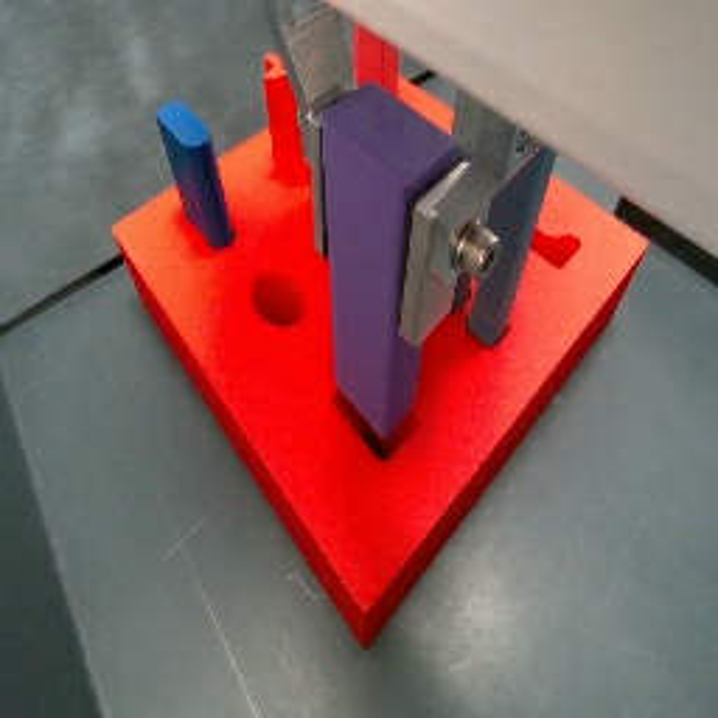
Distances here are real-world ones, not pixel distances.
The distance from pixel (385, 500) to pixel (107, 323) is 0.23 metres.
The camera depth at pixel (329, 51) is 0.12 metres.
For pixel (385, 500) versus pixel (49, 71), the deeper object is pixel (49, 71).
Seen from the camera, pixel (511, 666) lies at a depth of 0.20 metres.
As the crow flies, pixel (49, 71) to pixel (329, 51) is 0.29 metres.
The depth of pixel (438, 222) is 0.10 metres.
